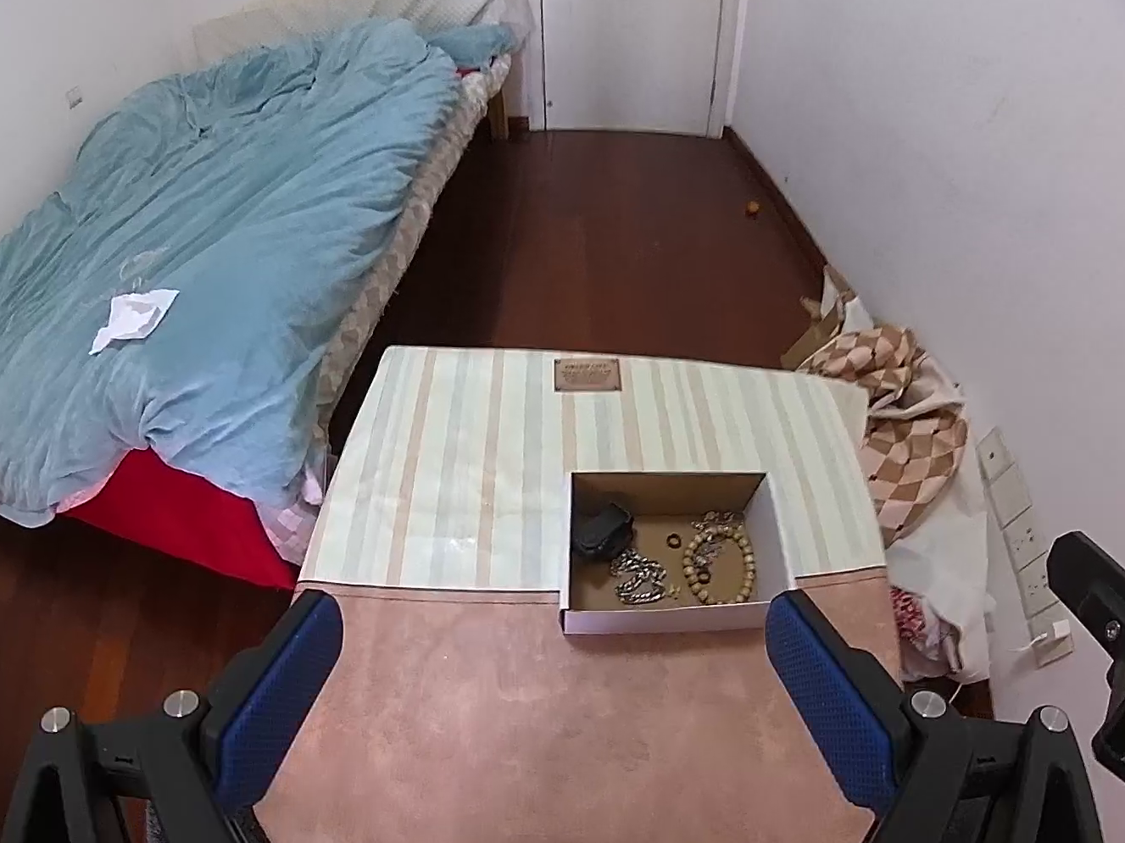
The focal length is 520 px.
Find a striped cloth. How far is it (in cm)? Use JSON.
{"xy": [464, 446], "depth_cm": 53.3}
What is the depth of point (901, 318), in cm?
101.2
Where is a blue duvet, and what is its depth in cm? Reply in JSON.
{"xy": [252, 182], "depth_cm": 69.2}
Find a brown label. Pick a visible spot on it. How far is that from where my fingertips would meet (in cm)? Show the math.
Where the fingertips would meet: at (549, 577), depth ≈ 13.1 cm
Brown label: at (577, 374), depth ≈ 59.0 cm
Ahead = object depth - fingertip depth = 59.0 - 13.1 = 45.9 cm
Right of the fingertips ≈ 3.2 cm
Down from the fingertips ≈ -11.3 cm
Distance = √(ahead² + right² + down²) = √(45.9² + 3.2² + (-11.3)²) = 47.4 cm
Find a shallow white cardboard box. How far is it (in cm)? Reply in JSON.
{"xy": [765, 530], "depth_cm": 41.8}
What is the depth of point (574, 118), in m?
2.12
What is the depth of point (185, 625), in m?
0.82
